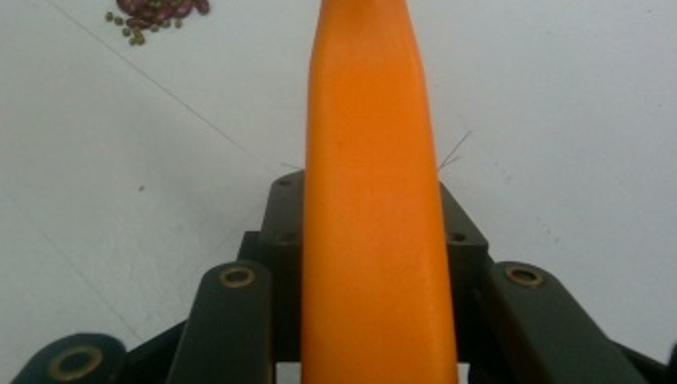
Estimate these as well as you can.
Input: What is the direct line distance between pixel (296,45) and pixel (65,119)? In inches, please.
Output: Around 5.2 inches
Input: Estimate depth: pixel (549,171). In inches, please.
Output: Around 8.4 inches
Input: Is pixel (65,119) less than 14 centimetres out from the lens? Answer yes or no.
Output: No
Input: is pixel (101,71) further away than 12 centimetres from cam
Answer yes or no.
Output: Yes
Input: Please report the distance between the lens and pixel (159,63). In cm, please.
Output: Around 24.0 centimetres
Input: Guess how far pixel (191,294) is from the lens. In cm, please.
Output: Around 18.1 centimetres
